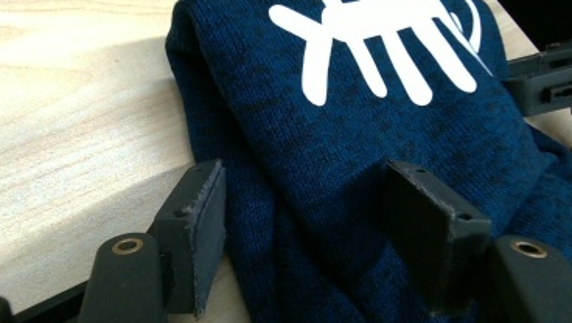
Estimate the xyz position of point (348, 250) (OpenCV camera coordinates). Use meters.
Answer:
(0.018, 0.026, 0.099)

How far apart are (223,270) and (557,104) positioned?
0.21 metres

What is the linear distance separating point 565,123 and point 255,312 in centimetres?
33.1

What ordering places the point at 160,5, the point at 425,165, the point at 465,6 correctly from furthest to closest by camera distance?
the point at 465,6 → the point at 160,5 → the point at 425,165

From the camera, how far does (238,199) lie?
9.3 centimetres

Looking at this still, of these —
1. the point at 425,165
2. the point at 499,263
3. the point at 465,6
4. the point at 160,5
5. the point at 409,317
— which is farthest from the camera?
the point at 465,6

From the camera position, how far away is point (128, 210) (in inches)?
3.93

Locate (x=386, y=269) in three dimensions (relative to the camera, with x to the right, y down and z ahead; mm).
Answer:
(26, 28, 89)

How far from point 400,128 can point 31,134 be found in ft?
0.37

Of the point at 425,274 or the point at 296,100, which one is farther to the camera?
the point at 296,100

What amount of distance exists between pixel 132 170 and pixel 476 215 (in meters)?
0.10

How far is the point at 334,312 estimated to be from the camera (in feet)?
0.31

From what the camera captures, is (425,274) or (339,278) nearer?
(425,274)

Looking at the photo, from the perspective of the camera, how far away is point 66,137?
100mm

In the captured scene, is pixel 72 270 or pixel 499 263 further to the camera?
pixel 72 270

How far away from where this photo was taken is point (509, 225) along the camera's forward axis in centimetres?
10.7

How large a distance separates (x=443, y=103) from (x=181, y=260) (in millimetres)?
111

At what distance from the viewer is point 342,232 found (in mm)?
96

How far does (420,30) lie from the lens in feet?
0.46

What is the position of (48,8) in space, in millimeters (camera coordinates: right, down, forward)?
(-83, -54, 115)

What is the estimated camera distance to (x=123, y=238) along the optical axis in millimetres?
64

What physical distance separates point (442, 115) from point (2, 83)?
5.79 inches

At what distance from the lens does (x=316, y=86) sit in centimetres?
10.6
